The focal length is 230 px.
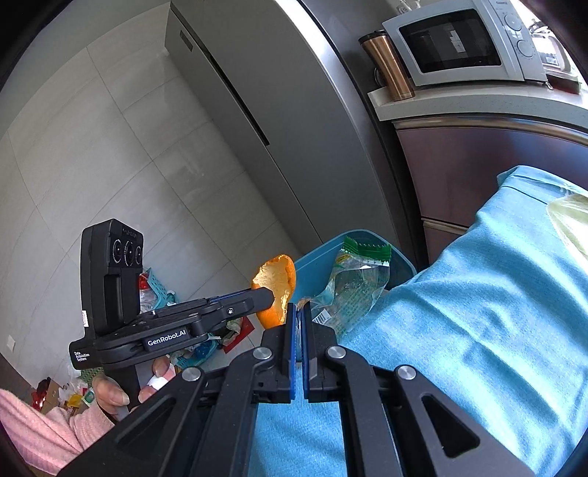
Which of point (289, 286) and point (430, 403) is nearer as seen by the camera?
point (430, 403)

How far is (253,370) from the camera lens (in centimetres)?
6.7

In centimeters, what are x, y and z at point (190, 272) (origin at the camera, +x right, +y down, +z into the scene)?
(-62.9, 10.9, 125.1)

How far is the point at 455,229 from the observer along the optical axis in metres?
0.53

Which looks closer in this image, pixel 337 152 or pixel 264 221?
pixel 337 152

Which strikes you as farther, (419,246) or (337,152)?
(419,246)

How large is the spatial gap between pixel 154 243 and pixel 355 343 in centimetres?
126.7

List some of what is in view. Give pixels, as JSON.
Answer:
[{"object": "clear wrapper", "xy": [352, 289]}]

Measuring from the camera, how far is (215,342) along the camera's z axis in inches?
49.36

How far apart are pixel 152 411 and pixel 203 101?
4.451ft

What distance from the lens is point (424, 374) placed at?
0.11 meters

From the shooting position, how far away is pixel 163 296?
1.04 m

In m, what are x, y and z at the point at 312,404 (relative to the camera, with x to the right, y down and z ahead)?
(0.013, 0.110, 0.139)

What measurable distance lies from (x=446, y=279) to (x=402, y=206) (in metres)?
0.55

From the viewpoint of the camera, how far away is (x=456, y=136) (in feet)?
1.16

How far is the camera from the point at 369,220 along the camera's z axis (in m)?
0.71

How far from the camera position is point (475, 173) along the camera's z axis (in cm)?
37.4

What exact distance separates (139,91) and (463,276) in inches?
60.91
